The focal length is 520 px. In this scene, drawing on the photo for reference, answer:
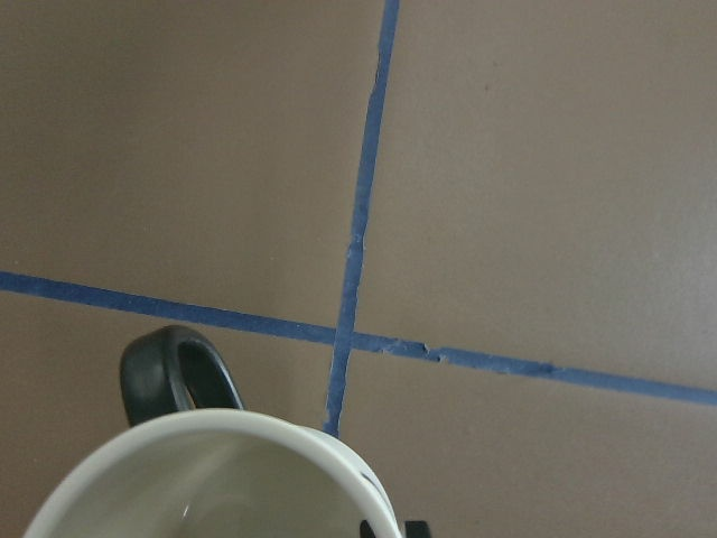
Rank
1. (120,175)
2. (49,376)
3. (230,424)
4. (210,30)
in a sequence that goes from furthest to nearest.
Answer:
(210,30) → (120,175) → (49,376) → (230,424)

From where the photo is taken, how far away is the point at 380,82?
341mm

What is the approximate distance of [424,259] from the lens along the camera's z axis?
0.320 metres

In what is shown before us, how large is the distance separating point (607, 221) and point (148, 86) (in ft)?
1.001

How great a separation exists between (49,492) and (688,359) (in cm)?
38.1

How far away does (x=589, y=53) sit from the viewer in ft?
1.227

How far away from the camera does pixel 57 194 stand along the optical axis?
0.959 ft

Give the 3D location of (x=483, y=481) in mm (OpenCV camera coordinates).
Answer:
(72, 120, 298)

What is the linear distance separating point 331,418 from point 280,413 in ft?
0.093

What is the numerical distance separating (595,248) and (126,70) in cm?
31.6

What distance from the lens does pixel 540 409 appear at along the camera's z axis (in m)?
0.312

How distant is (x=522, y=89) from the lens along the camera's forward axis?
14.08 inches

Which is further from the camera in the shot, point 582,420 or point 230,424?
point 582,420

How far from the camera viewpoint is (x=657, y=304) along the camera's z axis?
0.340 meters

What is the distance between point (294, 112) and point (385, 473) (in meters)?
0.222

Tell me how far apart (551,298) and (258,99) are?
0.223m

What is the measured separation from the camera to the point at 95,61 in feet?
1.024

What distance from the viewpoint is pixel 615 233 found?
0.346 metres

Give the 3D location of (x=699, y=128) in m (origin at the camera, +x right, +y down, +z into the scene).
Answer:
(0.248, -0.104, 0.376)

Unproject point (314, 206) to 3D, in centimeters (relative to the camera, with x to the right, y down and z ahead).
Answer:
(-2.7, -3.9, 31.5)

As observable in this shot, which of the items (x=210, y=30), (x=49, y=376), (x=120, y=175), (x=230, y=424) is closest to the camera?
(x=230, y=424)

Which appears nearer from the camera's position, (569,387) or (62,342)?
(62,342)

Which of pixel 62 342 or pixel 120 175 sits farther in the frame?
pixel 120 175
